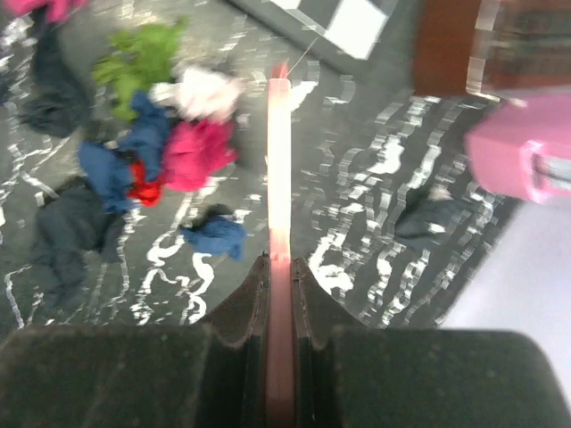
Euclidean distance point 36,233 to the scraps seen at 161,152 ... 4.8 inches
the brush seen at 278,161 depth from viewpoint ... 5.5 inches
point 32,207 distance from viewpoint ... 10.0 inches
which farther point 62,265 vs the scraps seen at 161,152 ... point 62,265
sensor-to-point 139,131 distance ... 8.9 inches
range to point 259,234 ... 13.4 inches
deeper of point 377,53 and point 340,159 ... point 340,159
